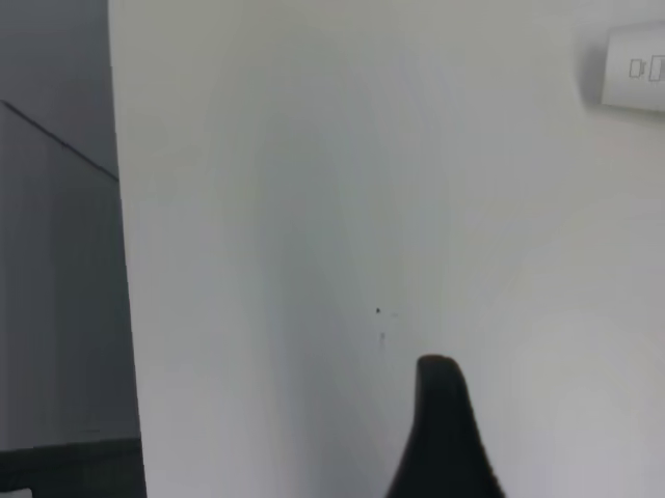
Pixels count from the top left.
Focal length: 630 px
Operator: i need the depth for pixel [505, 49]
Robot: 55.9 centimetres
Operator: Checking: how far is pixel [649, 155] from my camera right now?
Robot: 51.4 centimetres
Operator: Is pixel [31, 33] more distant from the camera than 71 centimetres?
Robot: Yes
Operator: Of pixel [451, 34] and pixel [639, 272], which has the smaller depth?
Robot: Pixel [639, 272]
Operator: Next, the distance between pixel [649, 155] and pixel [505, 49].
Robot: 15.1 centimetres
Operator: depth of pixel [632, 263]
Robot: 49.9 centimetres
